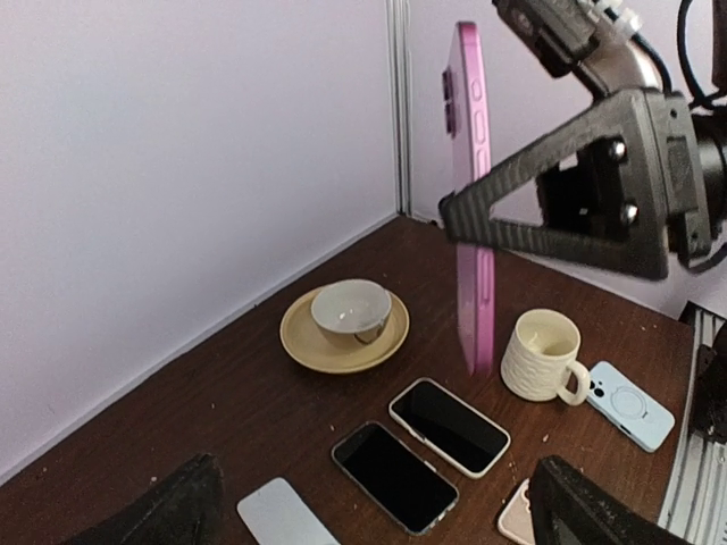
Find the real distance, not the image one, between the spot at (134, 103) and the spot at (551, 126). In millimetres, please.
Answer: Approximately 697 millimeters
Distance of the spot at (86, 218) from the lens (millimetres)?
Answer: Approximately 422 millimeters
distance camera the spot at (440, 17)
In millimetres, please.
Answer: Approximately 650 millimeters
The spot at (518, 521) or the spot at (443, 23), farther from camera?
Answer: The spot at (443, 23)
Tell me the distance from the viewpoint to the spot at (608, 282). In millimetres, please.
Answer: Approximately 642 millimeters
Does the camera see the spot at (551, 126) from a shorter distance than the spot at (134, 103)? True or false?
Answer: False
